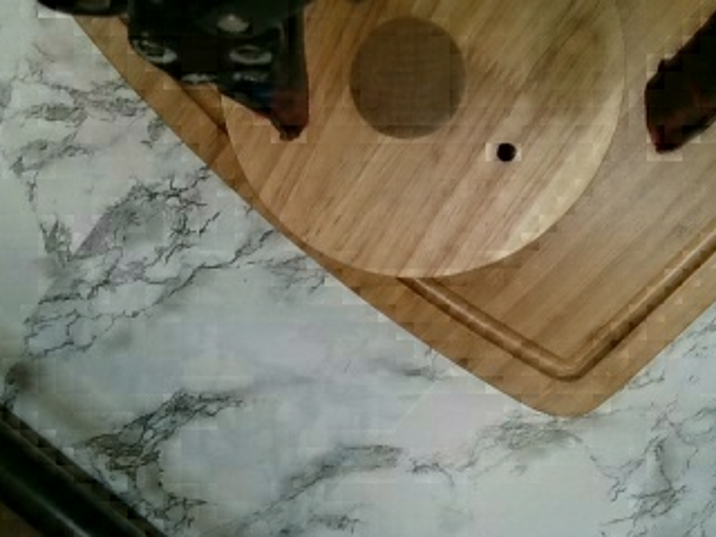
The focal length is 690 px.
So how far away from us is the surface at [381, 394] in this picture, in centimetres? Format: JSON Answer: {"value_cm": 31.8}
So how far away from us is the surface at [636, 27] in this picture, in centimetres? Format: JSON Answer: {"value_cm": 25.3}
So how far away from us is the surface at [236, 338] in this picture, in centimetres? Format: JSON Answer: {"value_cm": 31.9}
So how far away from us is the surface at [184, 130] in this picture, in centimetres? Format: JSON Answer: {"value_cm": 28.1}
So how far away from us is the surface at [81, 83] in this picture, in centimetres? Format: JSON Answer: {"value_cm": 29.7}
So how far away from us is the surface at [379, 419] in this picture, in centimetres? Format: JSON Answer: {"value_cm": 32.1}
